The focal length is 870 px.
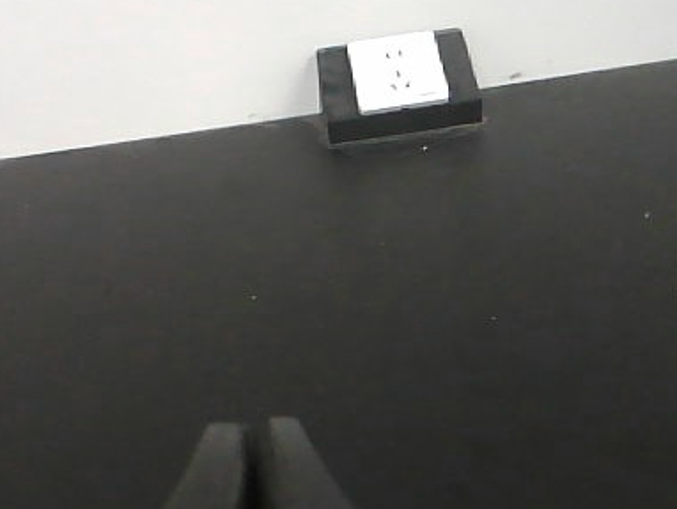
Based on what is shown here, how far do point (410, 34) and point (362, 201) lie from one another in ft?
0.736

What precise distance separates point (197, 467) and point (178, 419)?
1.361ft

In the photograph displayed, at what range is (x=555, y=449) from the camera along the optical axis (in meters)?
0.457

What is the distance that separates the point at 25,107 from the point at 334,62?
318 millimetres

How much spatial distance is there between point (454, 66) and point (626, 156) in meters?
0.190

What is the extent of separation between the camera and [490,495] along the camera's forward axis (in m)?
0.433

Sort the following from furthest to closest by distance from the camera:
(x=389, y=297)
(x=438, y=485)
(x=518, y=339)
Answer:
(x=389, y=297), (x=518, y=339), (x=438, y=485)

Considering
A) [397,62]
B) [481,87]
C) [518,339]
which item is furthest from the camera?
[481,87]

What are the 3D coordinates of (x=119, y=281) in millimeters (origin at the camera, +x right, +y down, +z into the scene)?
(-167, 20, 651)

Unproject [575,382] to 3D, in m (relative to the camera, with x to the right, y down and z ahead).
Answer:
(0.131, 0.071, 0.503)

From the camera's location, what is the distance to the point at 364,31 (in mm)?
875

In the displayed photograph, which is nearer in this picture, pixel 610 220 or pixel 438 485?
pixel 438 485

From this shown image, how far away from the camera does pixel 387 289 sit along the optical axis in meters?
0.604

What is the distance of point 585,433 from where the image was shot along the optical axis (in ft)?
1.528

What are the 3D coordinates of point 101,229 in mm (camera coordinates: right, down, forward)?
(-201, -21, 727)

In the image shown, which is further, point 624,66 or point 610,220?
point 624,66

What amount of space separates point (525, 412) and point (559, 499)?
63mm

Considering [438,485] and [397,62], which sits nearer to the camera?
[438,485]

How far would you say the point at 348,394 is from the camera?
0.510 m

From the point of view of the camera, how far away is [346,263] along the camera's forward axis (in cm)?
64.1

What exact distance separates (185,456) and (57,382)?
4.80 inches

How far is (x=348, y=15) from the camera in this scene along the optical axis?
86.4cm

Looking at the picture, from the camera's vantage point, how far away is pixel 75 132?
889mm
